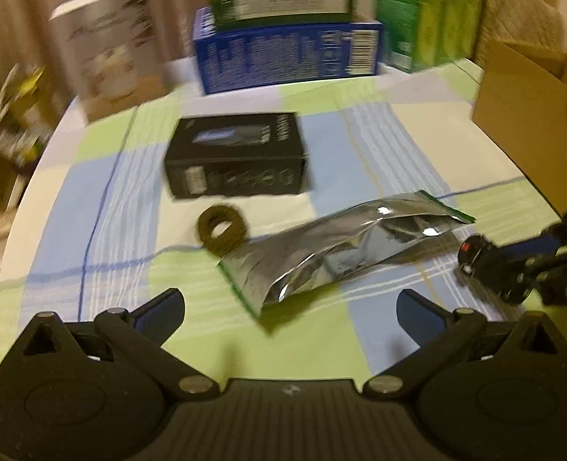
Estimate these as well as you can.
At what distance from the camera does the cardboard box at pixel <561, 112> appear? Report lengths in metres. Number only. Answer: 0.226
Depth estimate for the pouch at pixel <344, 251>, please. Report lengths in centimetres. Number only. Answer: 21.6
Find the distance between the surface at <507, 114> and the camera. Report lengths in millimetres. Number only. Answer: 310
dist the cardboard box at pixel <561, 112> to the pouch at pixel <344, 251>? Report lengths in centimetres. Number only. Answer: 27.9
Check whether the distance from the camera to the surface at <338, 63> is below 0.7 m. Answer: Yes.
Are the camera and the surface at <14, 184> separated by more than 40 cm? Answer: Yes.
